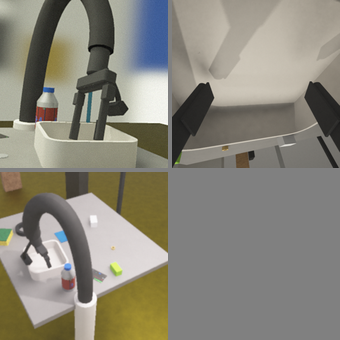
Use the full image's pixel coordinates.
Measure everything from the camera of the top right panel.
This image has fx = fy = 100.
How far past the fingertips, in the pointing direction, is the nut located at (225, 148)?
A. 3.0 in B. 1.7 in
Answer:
A
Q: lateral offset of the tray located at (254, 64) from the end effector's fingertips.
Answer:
Left by 0.2 in
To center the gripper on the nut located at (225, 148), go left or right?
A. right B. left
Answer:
B
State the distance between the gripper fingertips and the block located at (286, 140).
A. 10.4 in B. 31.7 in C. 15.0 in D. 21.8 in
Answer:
C
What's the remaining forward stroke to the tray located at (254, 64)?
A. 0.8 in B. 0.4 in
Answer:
A
